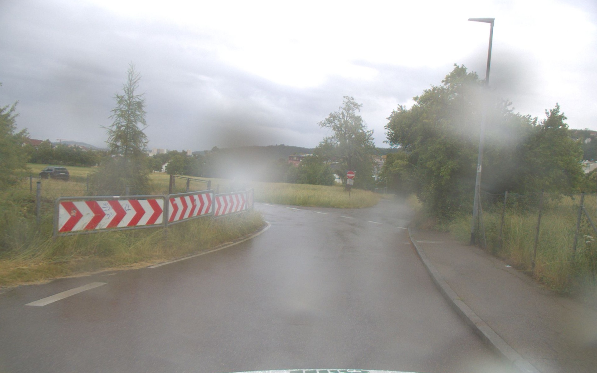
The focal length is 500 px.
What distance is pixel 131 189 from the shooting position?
72.1 ft

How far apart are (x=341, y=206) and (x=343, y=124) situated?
2286 centimetres

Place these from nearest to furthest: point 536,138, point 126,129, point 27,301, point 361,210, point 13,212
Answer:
point 27,301 → point 13,212 → point 536,138 → point 126,129 → point 361,210

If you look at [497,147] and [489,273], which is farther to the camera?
[497,147]

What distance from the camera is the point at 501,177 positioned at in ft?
67.3

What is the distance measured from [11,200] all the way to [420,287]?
843cm

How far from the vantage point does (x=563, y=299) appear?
710 cm

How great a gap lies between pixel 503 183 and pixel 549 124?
342cm

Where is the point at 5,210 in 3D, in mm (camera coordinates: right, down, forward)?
(-5886, 504, 9917)

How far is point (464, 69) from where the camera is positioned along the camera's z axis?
20488 millimetres

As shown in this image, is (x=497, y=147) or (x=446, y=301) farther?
(x=497, y=147)

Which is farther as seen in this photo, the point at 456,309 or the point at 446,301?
the point at 446,301

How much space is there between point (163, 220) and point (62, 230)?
7.76 ft

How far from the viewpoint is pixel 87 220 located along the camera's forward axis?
9.09 metres

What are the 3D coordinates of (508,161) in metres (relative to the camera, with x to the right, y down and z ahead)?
(8.33, -0.85, 20.37)

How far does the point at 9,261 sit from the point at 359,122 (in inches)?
2009

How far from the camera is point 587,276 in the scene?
720 centimetres

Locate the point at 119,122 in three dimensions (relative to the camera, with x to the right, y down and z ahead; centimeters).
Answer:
(-832, -265, 2267)

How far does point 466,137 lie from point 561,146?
4.15m

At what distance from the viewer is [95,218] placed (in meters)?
9.27

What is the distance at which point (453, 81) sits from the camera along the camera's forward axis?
20.2 m

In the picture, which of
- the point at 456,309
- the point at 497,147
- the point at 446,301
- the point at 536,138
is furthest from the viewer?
the point at 536,138

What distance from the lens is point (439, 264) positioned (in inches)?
397
